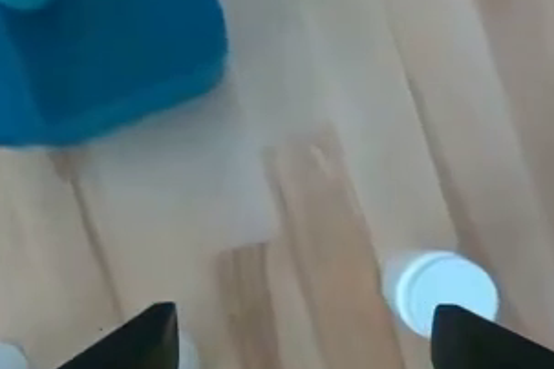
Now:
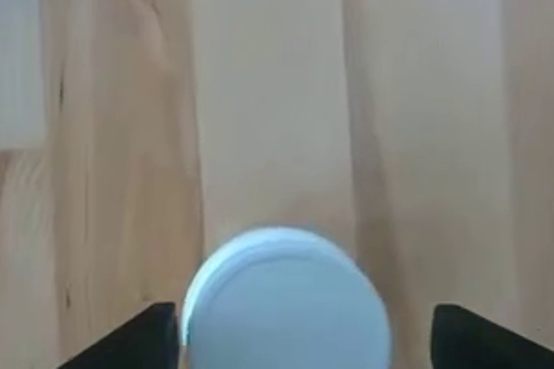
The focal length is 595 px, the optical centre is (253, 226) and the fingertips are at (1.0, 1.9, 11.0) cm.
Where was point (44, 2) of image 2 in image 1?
[264, 161]
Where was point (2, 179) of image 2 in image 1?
[264, 257]
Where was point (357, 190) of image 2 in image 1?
[453, 219]
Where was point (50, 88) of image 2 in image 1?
[277, 205]
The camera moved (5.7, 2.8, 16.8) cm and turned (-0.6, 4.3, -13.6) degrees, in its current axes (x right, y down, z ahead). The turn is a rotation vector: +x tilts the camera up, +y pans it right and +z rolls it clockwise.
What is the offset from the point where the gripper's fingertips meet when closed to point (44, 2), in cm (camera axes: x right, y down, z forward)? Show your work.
Match in image 1: (264, 161)
Lens distortion: small
With the camera's turn undone = (264, 161) rotated by (0.6, -4.3, 13.6) degrees = (235, 154)
Disparity in x = 235 - 44 = 191 px
Pixels from centre = 235 - 253 = -18 px
Depth = (focal length · move right - pixels from centre · move ahead) / disparity = (595 · 5.7 - (-18) · 16.8) / 191 = (3391.5 - (-302.4)) / 191 = 3693.9 / 191 = 19.3 cm
Right of the camera = (x - centre x) · depth / focal length = (44 - 253) · 19.3 / 595 = -6.8 cm
Down from the camera = (y - centre y) · depth / focal length = (2 - 226) · 19.3 / 595 = -7.3 cm
Offset = (right, down, depth) - fingertips = (-6.8, -7.3, 19.3) - (1.0, 1.9, 11.0) = (-7.8, -9.2, 8.3) cm
Between the fingers? no
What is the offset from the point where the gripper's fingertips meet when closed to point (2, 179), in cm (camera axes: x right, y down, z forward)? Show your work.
Match in image 1: (264, 257)
Lens distortion: small
With the camera's turn undone = (264, 257) rotated by (0.6, -4.3, 13.6) degrees = (213, 247)
Disparity in x = 213 - 2 = 211 px
Pixels from centre = 213 - 253 = -40 px
Depth = (focal length · move right - pixels from centre · move ahead) / disparity = (595 · 5.7 - (-40) · 16.8) / 211 = (3391.5 - (-672)) / 211 = 4063.5 / 211 = 19.3 cm
Right of the camera = (x - centre x) · depth / focal length = (2 - 253) · 19.3 / 595 = -8.1 cm
Down from the camera = (y - centre y) · depth / focal length = (179 - 226) · 19.3 / 595 = -1.5 cm
Offset = (right, down, depth) - fingertips = (-8.1, -1.5, 19.3) - (1.0, 1.9, 11.0) = (-9.1, -3.4, 8.3) cm
Between the fingers? no
